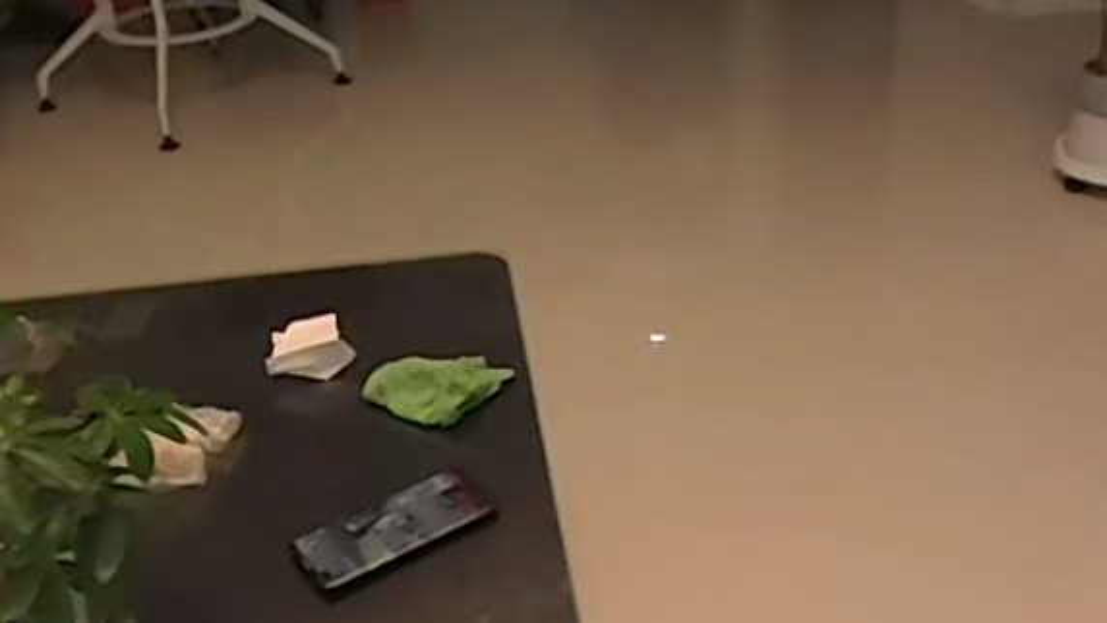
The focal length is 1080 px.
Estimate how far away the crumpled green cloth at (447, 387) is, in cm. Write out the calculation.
Opposite edges: (365, 379), (511, 379)
Actual size ≈ 14.3 cm
Size in pixels = 511 - 365 = 146 px
Distance from the camera = focal length × actual size / size in pixels = 1080 × 14.3 / 146 = 105.8 cm
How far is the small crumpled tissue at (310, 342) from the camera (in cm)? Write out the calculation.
Opposite edges: (266, 358), (355, 358)
Actual size ≈ 9.6 cm
Size in pixels = 355 - 266 = 89 px
Distance from the camera = focal length × actual size / size in pixels = 1080 × 9.6 / 89 = 116.5 cm
